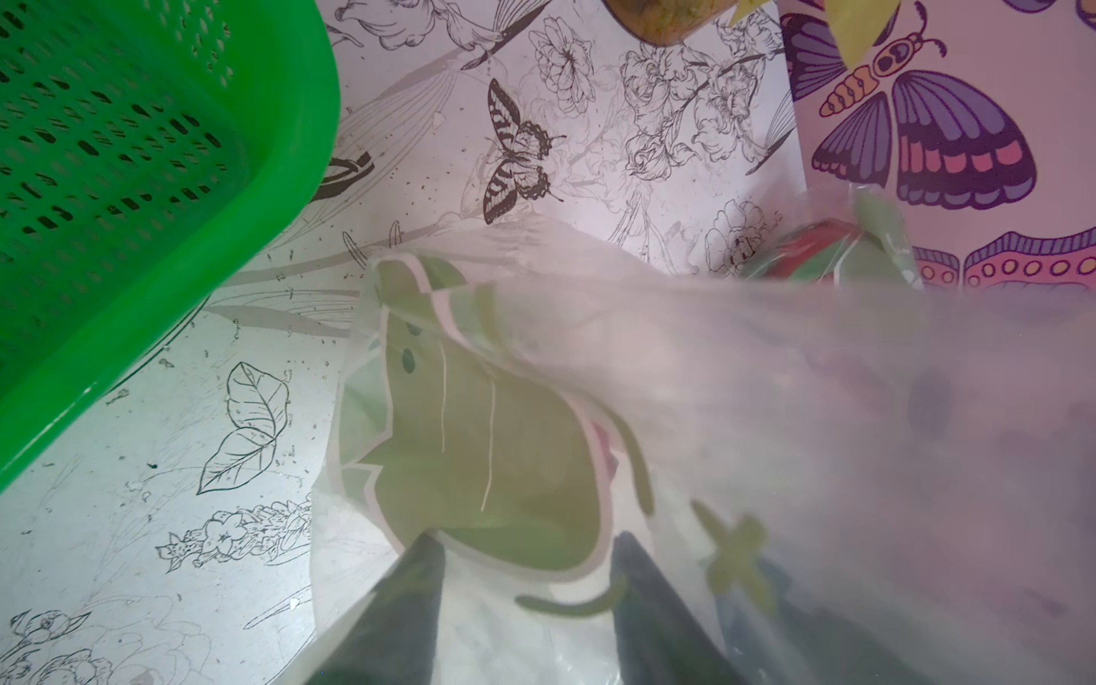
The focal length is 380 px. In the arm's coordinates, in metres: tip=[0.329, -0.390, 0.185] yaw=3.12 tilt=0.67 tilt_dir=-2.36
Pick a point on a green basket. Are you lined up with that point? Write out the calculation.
Green basket: at (169, 112)
Going straight down, the gripper lands at: (400, 419)
Offset right in the image ≈ -0.108 m
Offset up in the image ≈ 0.152 m
Image right, in the arm's axes = (cos(yaw), sin(yaw)) = (cos(3.12), sin(3.12)) = (-1.000, 0.022)
Image up, in the arm's axes = (-sin(yaw), cos(yaw)) = (-0.022, -1.000)
Move = offset right × image right + offset up × image up = -0.108 × (-1.000, 0.022) + 0.152 × (-0.022, -1.000) = (0.105, -0.154) m
Goal = tip + move = (0.329, -0.390) + (0.105, -0.154) = (0.434, -0.544) m
Length of the move = √(0.105² + (-0.154)²) = 0.186 m
Lined up (within 0.02 m)? 0.186 ≥ 0.02, so no
